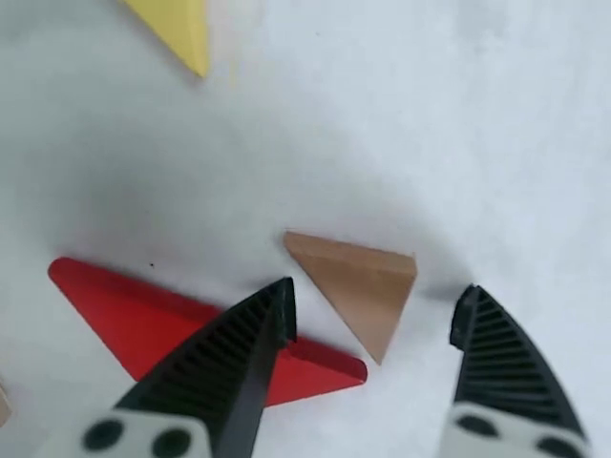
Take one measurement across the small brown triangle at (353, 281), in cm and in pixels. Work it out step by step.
Physical span ≈ 2.1 cm
Edge pixels: (329, 301), (391, 252)
Apparent span = √((391 − 329)² + (301 − 252)²) = 79 px
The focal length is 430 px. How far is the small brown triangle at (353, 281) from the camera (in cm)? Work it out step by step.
Depth = focal length × physical span / apparent span = 430 × 2.1 / 79 = 11.4 cm
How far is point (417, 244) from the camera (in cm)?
11.1
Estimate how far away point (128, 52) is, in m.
0.093
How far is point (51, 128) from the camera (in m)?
0.103
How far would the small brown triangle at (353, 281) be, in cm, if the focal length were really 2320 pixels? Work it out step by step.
Depth = focal length × physical span / apparent span = 2320 × 2.1 / 79 = 61.7 cm
